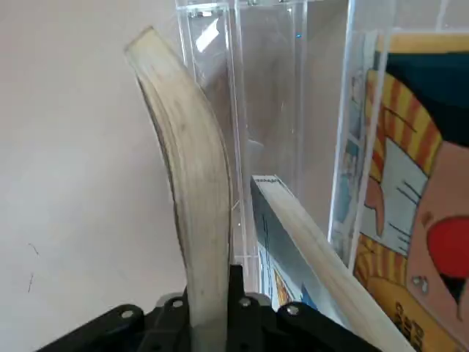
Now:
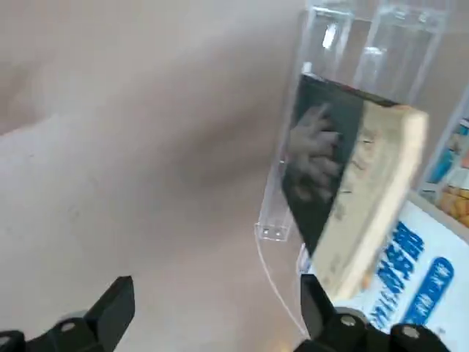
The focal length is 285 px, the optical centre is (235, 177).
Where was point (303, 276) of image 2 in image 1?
on the gripper
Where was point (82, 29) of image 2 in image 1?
out of view
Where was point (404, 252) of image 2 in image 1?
hidden
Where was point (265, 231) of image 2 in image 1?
hidden
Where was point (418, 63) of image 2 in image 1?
[342, 40]
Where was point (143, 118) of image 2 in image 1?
[55, 175]
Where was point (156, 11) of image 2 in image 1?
[20, 59]
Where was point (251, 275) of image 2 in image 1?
hidden
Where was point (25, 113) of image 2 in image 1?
out of view
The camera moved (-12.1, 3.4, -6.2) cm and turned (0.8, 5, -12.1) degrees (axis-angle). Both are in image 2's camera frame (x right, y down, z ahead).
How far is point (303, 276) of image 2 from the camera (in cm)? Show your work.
Match in image 1: it moves with the camera, so can't triangulate
Depth by eye ≈ 14.0 cm
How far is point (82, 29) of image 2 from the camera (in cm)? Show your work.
Match in image 1: out of view, so can't triangulate
Depth by eye ≈ 34.5 cm
